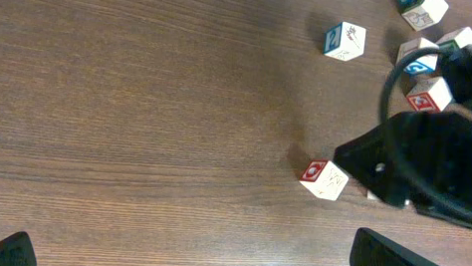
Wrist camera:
the cube at (346,35) z distance from camera (metres):
0.348
the cube at (346,35) aperture needed (metres):
0.040
